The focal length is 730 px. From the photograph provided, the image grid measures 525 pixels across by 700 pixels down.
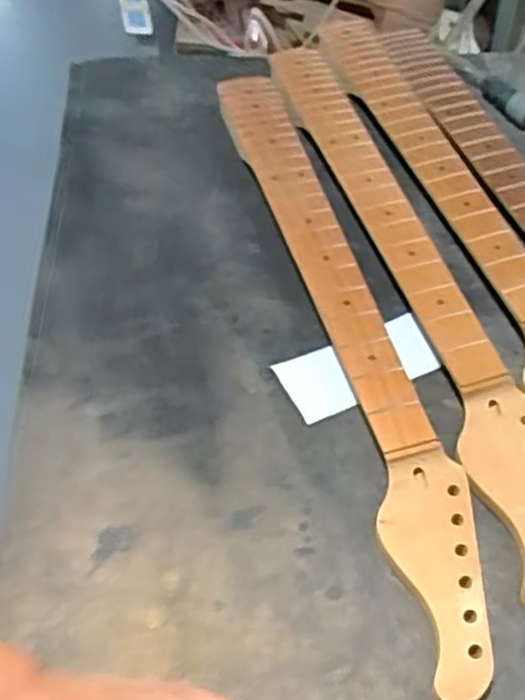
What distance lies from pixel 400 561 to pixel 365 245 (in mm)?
311

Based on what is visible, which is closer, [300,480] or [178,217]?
[300,480]

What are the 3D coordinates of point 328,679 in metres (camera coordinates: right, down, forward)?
(0.041, 0.213, 0.447)

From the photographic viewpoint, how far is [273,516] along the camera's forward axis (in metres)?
0.527

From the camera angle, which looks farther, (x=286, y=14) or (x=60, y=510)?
(x=286, y=14)

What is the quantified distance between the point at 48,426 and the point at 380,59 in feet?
1.775

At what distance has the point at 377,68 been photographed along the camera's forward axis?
2.790 feet

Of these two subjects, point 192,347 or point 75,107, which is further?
point 75,107

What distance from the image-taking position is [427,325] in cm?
60.8

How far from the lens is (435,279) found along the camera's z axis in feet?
2.072

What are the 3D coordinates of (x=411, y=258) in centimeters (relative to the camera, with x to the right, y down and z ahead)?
(13.2, -7.7, 64.9)

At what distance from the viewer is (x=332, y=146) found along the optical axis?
75.6 cm

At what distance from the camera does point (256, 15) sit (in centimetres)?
187.0

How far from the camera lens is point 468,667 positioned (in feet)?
1.397

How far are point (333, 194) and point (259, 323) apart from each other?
0.162 meters

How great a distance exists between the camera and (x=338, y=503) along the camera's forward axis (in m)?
0.533

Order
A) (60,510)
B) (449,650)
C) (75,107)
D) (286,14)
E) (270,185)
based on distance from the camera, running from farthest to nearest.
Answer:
(286,14) > (75,107) > (270,185) > (60,510) > (449,650)

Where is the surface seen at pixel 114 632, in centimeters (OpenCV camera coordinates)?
(-9.6, 18.6, 47.8)

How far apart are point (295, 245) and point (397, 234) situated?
0.299 feet

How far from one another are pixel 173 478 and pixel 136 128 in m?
0.417

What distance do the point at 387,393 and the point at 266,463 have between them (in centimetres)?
10.7

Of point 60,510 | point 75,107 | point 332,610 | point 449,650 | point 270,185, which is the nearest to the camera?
point 449,650

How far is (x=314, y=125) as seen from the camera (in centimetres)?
77.8
